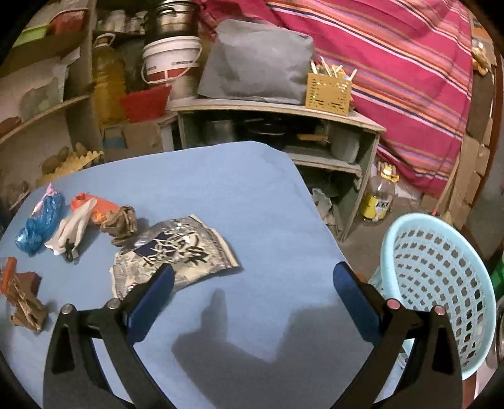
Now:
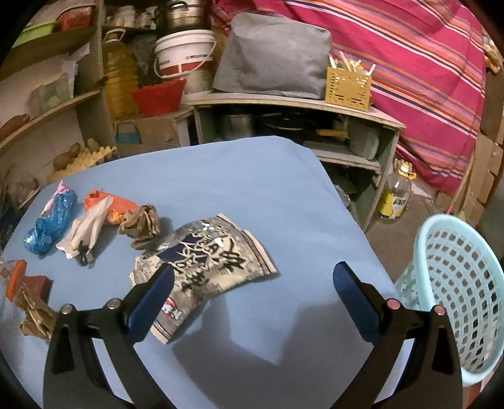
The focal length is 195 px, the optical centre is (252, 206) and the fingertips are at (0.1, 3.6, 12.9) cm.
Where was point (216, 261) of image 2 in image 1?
[182, 255]
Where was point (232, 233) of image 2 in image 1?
[198, 231]
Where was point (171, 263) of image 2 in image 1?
[145, 257]
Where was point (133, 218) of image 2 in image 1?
[113, 217]
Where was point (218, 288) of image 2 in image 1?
[185, 279]
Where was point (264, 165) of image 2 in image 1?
[238, 170]
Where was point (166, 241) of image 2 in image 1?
[142, 239]
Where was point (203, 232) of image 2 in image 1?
[174, 230]
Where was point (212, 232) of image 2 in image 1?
[183, 230]
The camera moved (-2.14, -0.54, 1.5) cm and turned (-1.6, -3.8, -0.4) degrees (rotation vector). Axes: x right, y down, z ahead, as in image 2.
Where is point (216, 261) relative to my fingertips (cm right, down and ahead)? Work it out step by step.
Same point in image 1: (182, 255)
Lens distortion: too large to triangulate
Depth ≈ 14.3 cm
Right of the camera ≈ -2.8 cm
Down from the camera ≈ 4.2 cm
Offset = (right, down, depth) - fingertips = (-2.8, 4.2, 14.3) - (0.1, 3.6, 12.9) = (-2.9, 0.6, 1.4) cm
If I closed now, would that point be between the fingertips? maybe
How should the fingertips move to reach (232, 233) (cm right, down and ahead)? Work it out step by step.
Same point in image 1: (198, 231)
Lens distortion: too large to triangulate
Depth ≈ 16.5 cm
Right of the camera = (x - centre x) × depth / focal length = (232 - 252) × 16.5 / 195 = -1.7 cm
Down from the camera = (y - centre y) × depth / focal length = (233 - 206) × 16.5 / 195 = 2.3 cm
Offset = (right, down, depth) - fingertips = (-1.7, 2.3, 16.5) - (0.1, 3.6, 12.9) = (-1.8, -1.3, 3.6) cm
If I closed now, would that point be between the fingertips? no
